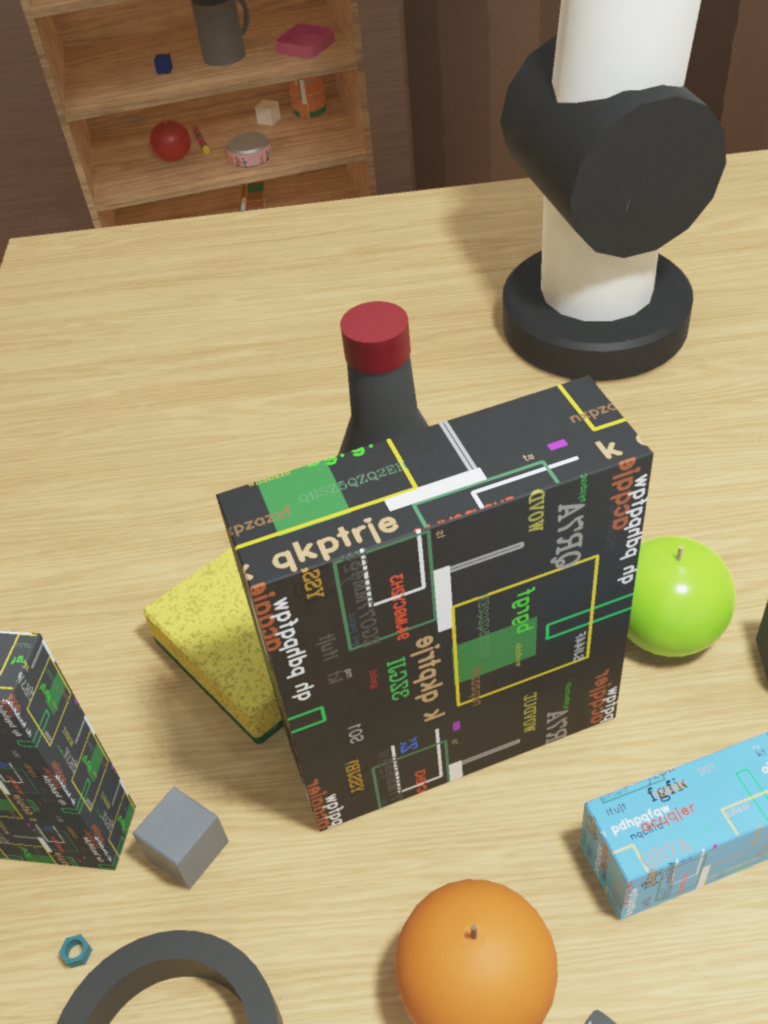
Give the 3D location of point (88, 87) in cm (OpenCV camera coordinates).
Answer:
(-54.8, -78.7, 190.7)

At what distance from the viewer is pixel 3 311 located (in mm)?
890

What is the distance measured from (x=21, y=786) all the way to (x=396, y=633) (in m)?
0.189

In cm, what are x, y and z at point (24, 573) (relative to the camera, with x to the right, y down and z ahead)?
(-23.7, 4.1, 67.9)

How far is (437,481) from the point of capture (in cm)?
41.9

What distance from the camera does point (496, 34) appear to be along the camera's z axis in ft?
5.464

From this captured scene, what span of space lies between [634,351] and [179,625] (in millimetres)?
376

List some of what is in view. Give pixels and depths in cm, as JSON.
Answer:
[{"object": "box", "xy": [445, 593], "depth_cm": 43.4}, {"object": "block", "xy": [181, 837], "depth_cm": 50.8}]

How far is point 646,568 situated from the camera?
0.561 metres

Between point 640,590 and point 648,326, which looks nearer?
point 640,590

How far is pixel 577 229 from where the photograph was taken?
2.179 feet

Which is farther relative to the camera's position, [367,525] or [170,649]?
[170,649]

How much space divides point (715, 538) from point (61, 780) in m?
0.413

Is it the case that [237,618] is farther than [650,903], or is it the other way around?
[237,618]

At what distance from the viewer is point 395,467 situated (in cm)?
42.7

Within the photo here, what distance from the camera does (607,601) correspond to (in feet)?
1.587

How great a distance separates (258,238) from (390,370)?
0.531 meters

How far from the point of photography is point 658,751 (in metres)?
0.551
